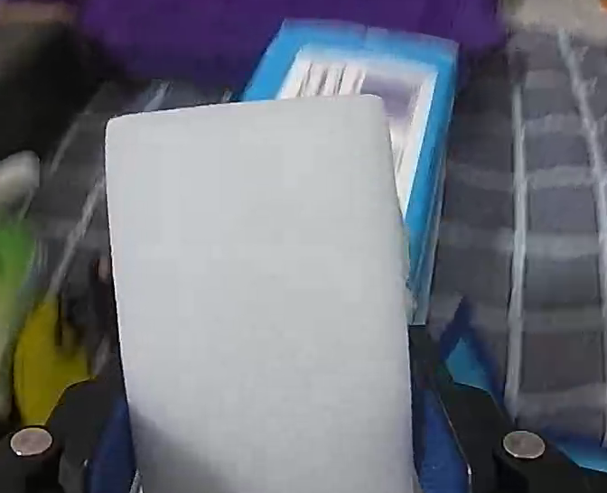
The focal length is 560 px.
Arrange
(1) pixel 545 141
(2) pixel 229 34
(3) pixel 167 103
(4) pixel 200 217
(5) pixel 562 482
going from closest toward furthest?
(5) pixel 562 482, (4) pixel 200 217, (1) pixel 545 141, (3) pixel 167 103, (2) pixel 229 34

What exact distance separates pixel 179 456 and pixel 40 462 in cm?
3.1

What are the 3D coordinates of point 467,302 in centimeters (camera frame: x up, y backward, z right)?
(-2.5, -23.5, 7.1)

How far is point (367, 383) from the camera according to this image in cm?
10.1

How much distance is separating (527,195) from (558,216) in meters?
0.020

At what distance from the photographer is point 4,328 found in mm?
186

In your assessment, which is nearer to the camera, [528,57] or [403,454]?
[403,454]

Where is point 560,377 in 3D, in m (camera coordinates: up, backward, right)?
(-0.055, -0.204, 0.104)

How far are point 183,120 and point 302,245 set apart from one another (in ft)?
0.107

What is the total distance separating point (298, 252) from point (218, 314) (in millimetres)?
18

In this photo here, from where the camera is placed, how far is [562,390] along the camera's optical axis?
20.0 cm

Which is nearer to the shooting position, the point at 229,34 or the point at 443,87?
the point at 443,87

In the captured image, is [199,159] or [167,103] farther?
[167,103]

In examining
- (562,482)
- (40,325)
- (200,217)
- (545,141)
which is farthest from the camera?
(545,141)

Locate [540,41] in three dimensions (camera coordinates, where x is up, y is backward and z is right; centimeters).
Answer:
(13.4, -33.2, 16.2)

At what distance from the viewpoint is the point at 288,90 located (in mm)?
232

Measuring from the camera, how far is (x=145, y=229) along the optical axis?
0.100 meters

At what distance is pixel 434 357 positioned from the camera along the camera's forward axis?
0.107m

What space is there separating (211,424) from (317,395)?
20 millimetres

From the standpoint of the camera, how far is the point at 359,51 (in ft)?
0.797

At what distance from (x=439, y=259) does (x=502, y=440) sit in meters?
0.170

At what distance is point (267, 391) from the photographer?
0.325ft

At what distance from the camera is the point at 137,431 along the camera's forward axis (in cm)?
9.8
